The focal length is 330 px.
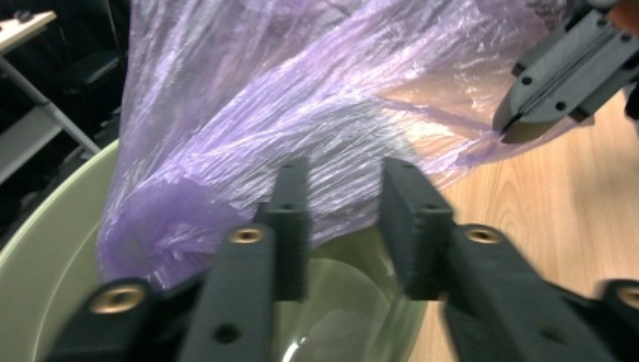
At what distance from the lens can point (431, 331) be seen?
0.275m

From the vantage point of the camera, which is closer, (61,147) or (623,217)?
(623,217)

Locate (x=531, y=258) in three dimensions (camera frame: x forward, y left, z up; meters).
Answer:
(0.289, -0.189, -0.069)

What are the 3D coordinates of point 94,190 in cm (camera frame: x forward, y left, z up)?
(20.6, 14.3, -0.6)

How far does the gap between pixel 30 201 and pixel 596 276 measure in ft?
7.529

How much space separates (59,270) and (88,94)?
213.6cm

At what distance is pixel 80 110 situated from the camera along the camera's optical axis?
5.976 feet

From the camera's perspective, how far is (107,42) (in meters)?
1.922

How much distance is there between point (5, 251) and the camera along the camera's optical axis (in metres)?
0.168

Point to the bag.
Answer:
[302, 91]

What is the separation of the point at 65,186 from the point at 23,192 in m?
2.092

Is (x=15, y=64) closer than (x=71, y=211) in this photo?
No

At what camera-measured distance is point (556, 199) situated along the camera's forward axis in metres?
0.319

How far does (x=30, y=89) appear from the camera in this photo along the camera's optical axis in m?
1.547

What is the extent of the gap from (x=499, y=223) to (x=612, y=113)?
0.203 m

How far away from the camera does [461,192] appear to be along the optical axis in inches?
13.95

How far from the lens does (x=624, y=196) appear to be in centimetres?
30.5
